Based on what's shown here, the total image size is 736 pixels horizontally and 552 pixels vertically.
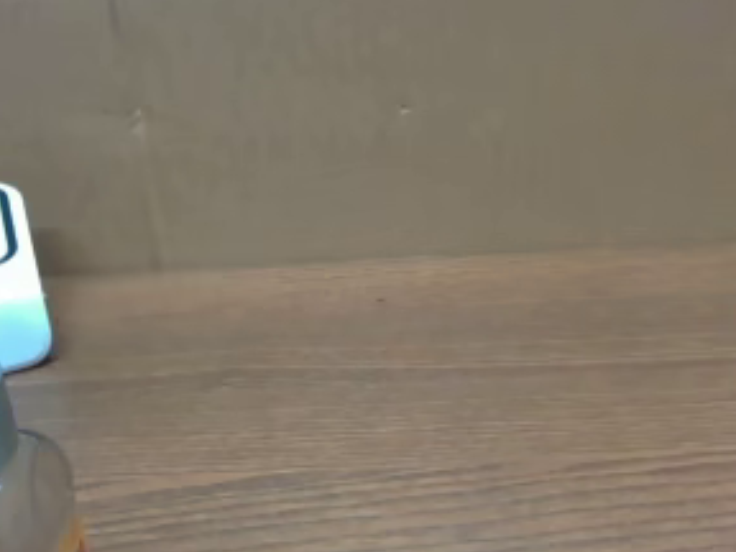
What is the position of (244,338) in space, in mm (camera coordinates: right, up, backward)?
(-80, -41, -538)

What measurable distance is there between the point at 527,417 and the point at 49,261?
407 mm

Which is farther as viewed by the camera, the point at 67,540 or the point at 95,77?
the point at 95,77

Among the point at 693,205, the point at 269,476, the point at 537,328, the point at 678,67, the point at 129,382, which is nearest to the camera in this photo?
the point at 269,476

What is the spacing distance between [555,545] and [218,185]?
1.242 feet

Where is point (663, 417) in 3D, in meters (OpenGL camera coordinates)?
(0.155, -0.074, -0.431)

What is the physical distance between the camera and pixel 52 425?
0.462 meters

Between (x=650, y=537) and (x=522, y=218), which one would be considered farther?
(x=522, y=218)

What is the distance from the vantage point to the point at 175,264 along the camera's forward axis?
25.71 inches

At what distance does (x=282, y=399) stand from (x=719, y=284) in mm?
312

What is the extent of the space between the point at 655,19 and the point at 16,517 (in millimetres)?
522

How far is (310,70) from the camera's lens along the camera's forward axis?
0.585 m

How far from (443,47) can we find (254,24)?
13.2cm

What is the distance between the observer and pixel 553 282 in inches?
23.10

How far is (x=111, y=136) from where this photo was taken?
609 mm

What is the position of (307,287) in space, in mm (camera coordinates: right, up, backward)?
(-43, -8, -601)

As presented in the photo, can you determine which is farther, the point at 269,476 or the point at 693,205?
the point at 693,205

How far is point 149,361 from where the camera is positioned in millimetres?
518

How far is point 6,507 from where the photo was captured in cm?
19.2

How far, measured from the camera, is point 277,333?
543mm

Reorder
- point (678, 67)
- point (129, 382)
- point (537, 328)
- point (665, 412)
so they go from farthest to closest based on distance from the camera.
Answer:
1. point (678, 67)
2. point (537, 328)
3. point (129, 382)
4. point (665, 412)

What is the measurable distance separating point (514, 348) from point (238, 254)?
0.244 metres

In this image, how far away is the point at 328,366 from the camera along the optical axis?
50.1 cm
